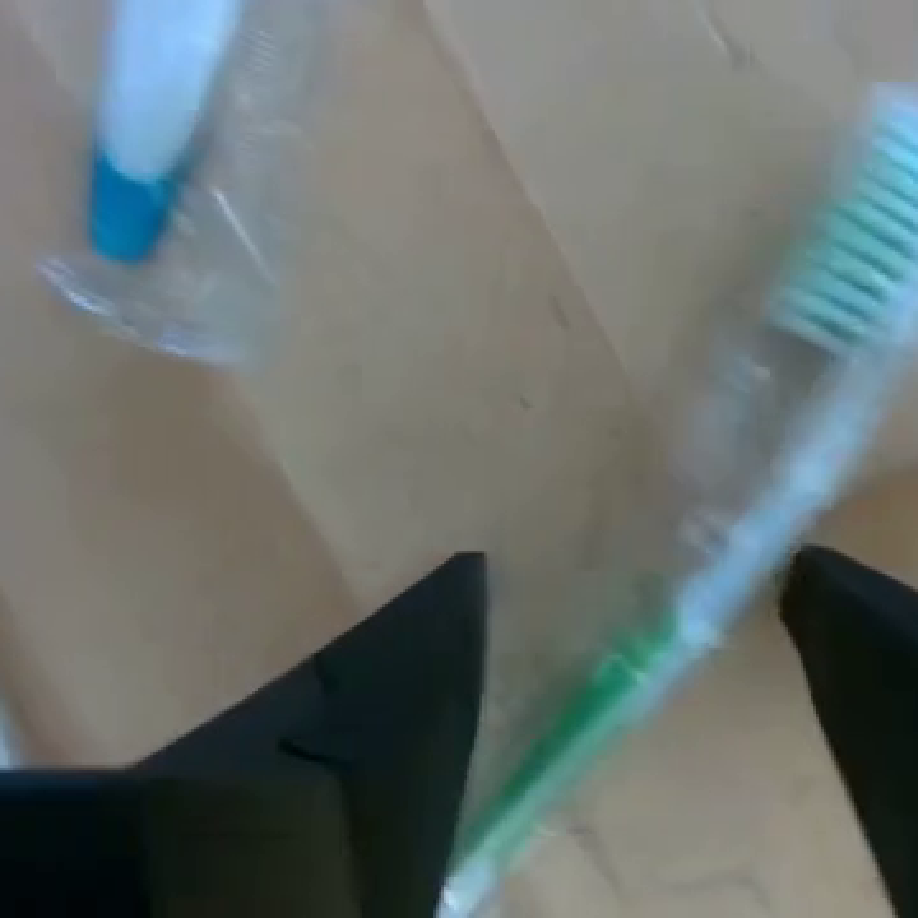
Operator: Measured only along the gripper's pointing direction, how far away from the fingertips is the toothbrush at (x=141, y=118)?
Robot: 0.3 in.
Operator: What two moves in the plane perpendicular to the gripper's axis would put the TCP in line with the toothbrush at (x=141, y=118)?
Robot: 2.5 in left and 2.3 in up.
